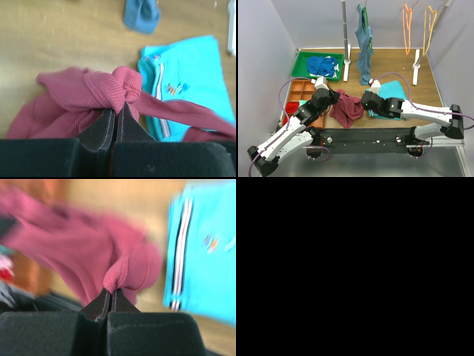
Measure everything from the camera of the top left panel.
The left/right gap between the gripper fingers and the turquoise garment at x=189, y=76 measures 15.7 centimetres to the right.
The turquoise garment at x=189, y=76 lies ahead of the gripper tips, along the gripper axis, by 22.7 centimetres.
